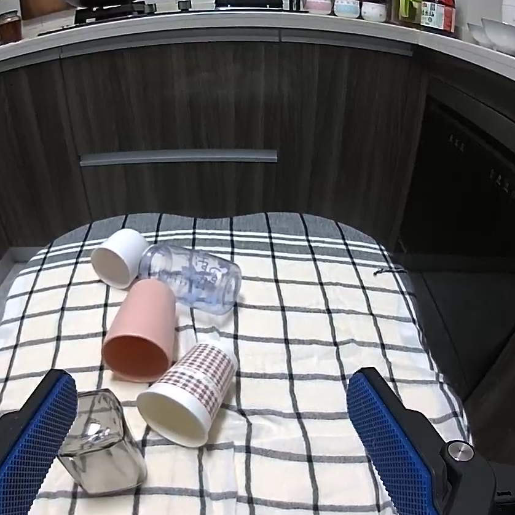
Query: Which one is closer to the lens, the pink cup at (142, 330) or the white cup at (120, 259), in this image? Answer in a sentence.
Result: Pretty sure it's the pink cup.
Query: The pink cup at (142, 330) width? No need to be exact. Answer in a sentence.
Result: My estimate is 7 centimeters.
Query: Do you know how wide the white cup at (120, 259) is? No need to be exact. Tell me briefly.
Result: roughly 9 centimeters
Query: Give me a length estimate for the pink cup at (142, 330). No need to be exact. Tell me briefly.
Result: 12 centimeters, roughly.
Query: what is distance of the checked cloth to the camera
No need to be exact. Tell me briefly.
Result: Roughly 42 centimeters from the viewpoint.
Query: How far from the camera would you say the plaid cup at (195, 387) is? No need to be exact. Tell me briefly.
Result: Approximately 32 centimeters.
